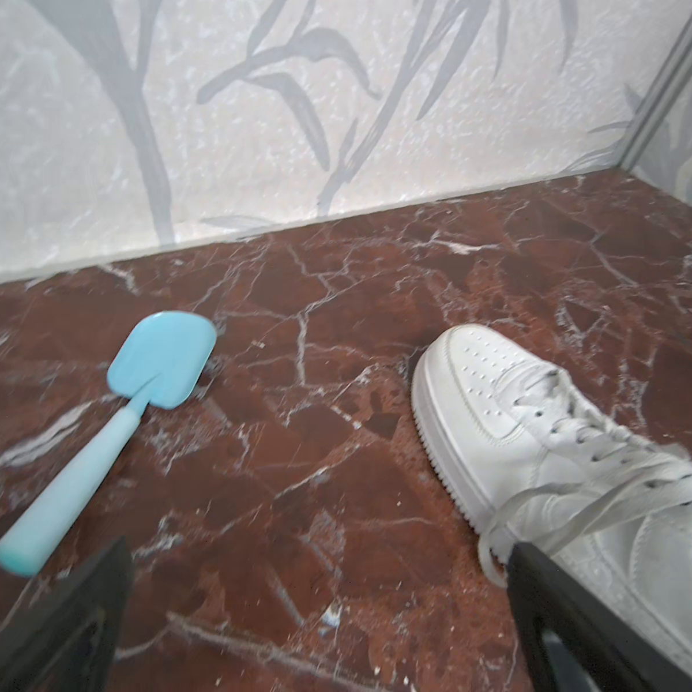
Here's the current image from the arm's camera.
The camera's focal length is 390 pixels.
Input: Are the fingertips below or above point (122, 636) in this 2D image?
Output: Above
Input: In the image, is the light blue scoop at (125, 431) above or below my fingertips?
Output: Above
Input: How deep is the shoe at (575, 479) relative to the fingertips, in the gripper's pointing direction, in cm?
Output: 9.0cm
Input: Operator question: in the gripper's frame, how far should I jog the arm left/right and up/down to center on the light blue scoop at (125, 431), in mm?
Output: Left by 132mm, down by 86mm
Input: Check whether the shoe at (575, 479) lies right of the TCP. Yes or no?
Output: Yes
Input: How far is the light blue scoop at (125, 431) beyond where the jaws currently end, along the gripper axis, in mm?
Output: 159mm
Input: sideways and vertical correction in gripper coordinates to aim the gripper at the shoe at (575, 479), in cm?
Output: Right by 13.8cm, down by 6.3cm
